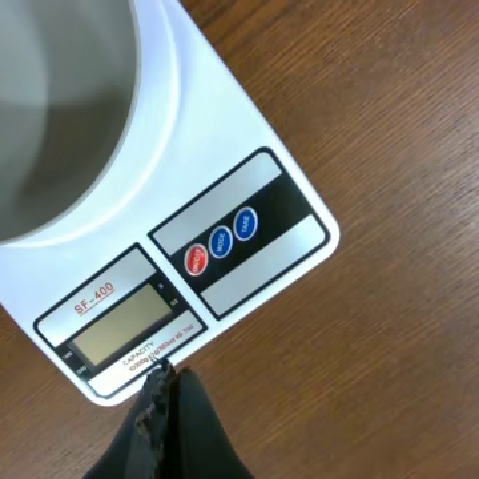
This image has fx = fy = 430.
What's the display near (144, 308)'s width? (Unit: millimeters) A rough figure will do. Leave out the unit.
17
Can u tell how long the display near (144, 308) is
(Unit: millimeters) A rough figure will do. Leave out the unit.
50
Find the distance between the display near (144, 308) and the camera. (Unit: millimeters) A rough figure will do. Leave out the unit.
211
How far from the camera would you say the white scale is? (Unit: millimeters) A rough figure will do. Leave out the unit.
201
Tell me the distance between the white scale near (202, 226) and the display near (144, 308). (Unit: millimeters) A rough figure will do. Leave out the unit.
49
